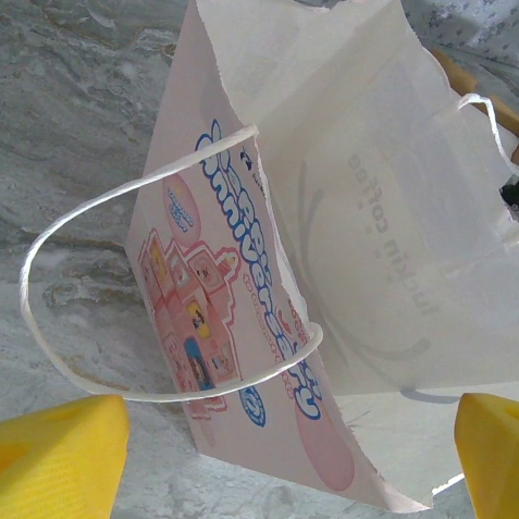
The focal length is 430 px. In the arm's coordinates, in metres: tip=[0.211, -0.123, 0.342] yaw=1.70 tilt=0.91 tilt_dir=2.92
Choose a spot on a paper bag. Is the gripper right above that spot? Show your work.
Paper bag: at (396, 246)
Where the gripper would land: (138, 427)
Error right in the picture: about 0.117 m
Error up in the picture: about 0.103 m
Picture right, in the arm's axes = (cos(yaw), sin(yaw)) = (cos(1.70), sin(1.70)) = (-0.129, 0.992)
Picture up, in the arm's axes = (-sin(yaw), cos(yaw)) = (-0.992, -0.129)
Move = error right * picture right + error up * picture up = 0.117 * (-0.129, 0.992) + 0.103 * (-0.992, -0.129) = (-0.117, 0.103) m
New position = tip + move = (0.211, -0.123) + (-0.117, 0.103) = (0.094, -0.020) m
Length of the move = sqrt((-0.117)^2 + 0.103^2) = 0.156 m
Lined up (within 0.02 m)? 0.156 >= 0.02, so no
